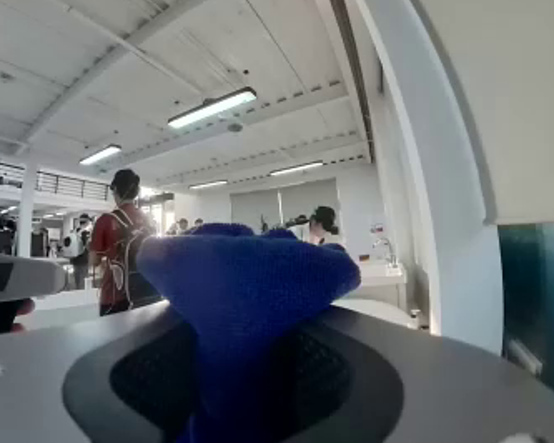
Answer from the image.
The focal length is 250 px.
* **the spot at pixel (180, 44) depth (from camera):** 177.4 centimeters
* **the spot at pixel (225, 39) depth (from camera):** 182.1 centimeters
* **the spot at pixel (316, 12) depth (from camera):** 163.9 centimeters
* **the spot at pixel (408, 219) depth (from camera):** 231.5 centimeters
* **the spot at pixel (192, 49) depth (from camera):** 186.7 centimeters
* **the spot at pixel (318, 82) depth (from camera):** 272.2 centimeters
